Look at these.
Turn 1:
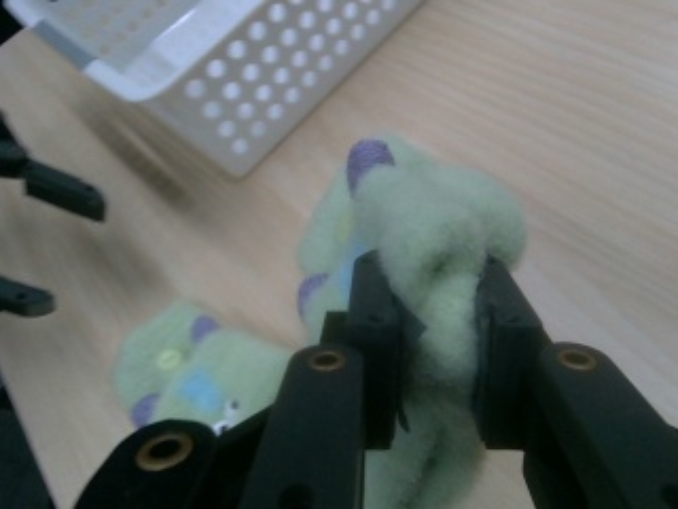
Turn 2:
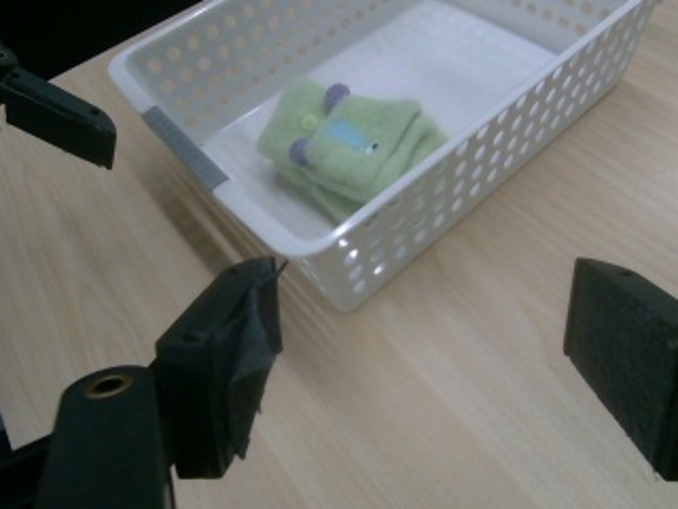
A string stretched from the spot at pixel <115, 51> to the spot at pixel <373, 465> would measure 0.435 meters.
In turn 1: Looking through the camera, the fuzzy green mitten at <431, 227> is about 0.087 meters away.
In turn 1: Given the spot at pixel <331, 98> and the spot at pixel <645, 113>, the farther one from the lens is the spot at pixel <331, 98>.
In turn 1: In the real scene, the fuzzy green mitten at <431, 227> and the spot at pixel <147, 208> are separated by 0.274 meters, point to point.
